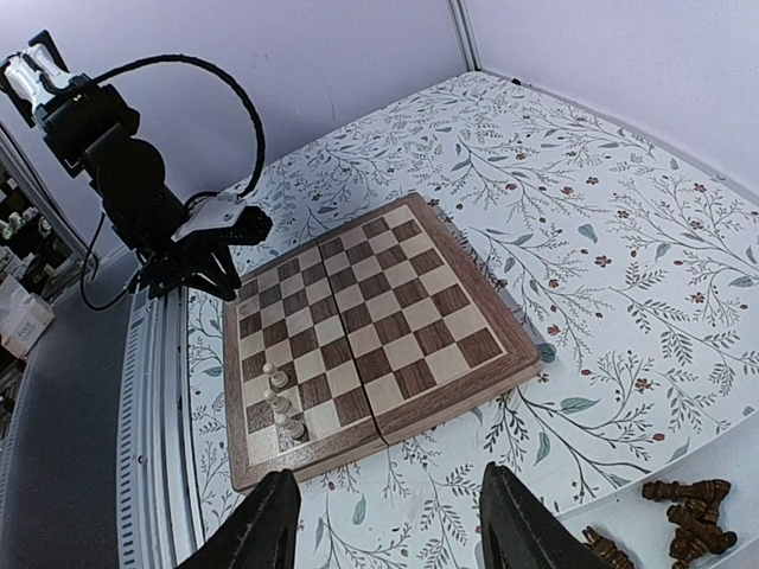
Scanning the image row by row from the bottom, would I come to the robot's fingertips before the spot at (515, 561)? No.
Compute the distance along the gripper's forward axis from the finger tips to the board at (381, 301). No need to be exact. Around 29 centimetres.
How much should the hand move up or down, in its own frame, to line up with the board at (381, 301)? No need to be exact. Down: 10 centimetres.
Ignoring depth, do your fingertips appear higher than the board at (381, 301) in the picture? No.
